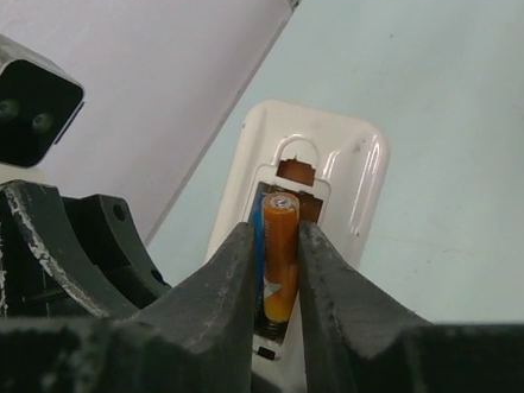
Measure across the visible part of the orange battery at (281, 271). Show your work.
True size ≈ 3.8 cm
Edge pixels: (281, 192), (281, 323)
Apparent size = 323 - 192 = 131 px
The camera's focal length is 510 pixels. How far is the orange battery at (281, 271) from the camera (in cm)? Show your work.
Depth = focal length × true size / apparent size = 510 × 3.8 / 131 = 14.8 cm
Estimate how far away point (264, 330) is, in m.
0.152
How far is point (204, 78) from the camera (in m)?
0.794
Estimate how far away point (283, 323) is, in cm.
15.2
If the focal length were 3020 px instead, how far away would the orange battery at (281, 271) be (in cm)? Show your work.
Depth = focal length × true size / apparent size = 3020 × 3.8 / 131 = 87.6 cm
